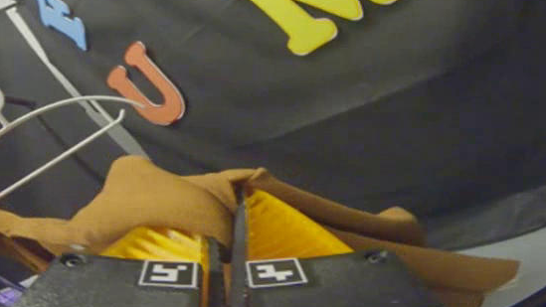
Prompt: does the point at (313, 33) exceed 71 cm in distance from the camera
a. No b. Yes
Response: a. No

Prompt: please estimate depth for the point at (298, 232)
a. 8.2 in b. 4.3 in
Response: b. 4.3 in

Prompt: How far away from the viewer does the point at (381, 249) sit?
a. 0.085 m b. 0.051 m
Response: a. 0.085 m

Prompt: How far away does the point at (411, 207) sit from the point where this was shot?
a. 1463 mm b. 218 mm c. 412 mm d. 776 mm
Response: d. 776 mm

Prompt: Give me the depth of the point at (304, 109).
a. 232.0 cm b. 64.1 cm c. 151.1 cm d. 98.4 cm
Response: b. 64.1 cm

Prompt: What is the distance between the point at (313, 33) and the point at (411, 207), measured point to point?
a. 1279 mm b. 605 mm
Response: b. 605 mm

